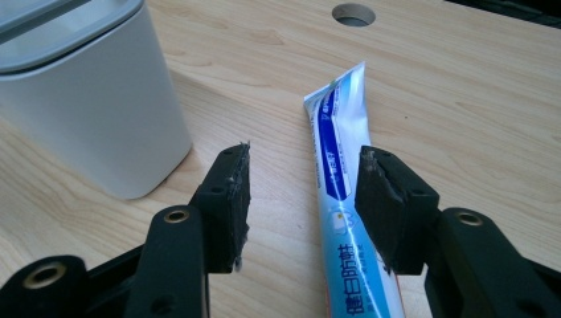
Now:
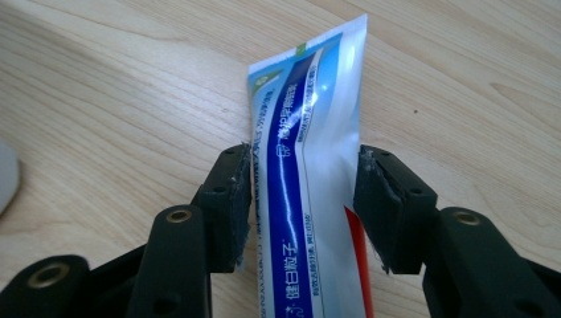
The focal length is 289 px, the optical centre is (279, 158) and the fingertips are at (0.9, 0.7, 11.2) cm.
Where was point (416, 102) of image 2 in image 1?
[406, 113]
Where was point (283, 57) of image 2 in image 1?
[322, 89]
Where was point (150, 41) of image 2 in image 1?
[250, 87]
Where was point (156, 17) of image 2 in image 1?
[253, 76]
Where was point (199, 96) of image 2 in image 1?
[278, 111]
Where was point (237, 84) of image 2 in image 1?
[299, 105]
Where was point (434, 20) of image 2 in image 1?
[415, 71]
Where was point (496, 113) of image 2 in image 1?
[461, 118]
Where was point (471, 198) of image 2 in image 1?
[446, 162]
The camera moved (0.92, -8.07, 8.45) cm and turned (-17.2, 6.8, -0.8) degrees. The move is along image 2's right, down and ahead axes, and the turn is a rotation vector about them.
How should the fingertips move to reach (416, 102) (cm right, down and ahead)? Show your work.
Same point in image 1: (406, 113)
Lens distortion: small
With the camera's turn undone = (406, 113) rotated by (17.2, -6.8, 0.8) degrees = (378, 23)
Shift in y = 23 - 102 = -79 px
Pixels from centre = 23 - 158 = -135 px
Depth = (focal length * move down - pixels from centre * move ahead) / shift = (289 * (-8.07) - (-135) * 8.45) / (-79) = (-2332.23 - (-1140.75)) / (-79) = -1191.48 / (-79) = 15.1 cm
Right of the camera = (x - centre x) * depth / focal length = (416 - 279) * 15.1 / 289 = 7.2 cm
Down from the camera = (y - centre y) * depth / focal length = (102 - 158) * 15.1 / 289 = -2.9 cm
From the fingertips = (right, down, depth) - fingertips = (7.2, -2.9, 15.1) - (0.9, 0.7, 11.2) = (6.3, -3.6, 3.9) cm
Would closing now pinch that exact spot? no
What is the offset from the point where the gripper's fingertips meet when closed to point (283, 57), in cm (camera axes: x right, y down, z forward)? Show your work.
Same point in image 1: (322, 89)
Lens distortion: small
With the camera's turn undone = (322, 89) rotated by (17.2, -6.8, 0.8) degrees = (292, -11)
Shift in y = -11 - 57 = -68 px
Pixels from centre = -11 - 158 = -169 px
Depth = (focal length * move down - pixels from centre * move ahead) / shift = (289 * (-8.07) - (-169) * 8.45) / (-68) = (-2332.23 - (-1428.05)) / (-68) = -904.18 / (-68) = 13.3 cm
Right of the camera = (x - centre x) * depth / focal length = (283 - 279) * 13.3 / 289 = 0.2 cm
Down from the camera = (y - centre y) * depth / focal length = (57 - 158) * 13.3 / 289 = -4.6 cm
From the fingertips = (right, down, depth) - fingertips = (0.2, -4.6, 13.3) - (0.9, 0.7, 11.2) = (-0.7, -5.3, 2.1) cm
Would closing now pinch that exact spot? no
